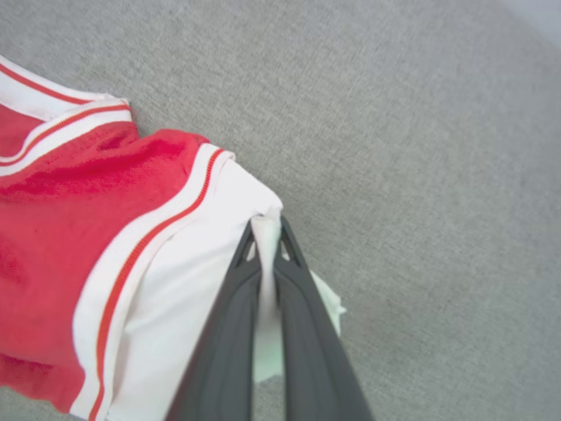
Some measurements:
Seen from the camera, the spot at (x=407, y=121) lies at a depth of 191 mm.
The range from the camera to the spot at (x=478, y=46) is 217 mm.
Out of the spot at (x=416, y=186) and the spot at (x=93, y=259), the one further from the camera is the spot at (x=416, y=186).
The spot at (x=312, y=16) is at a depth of 183 mm.
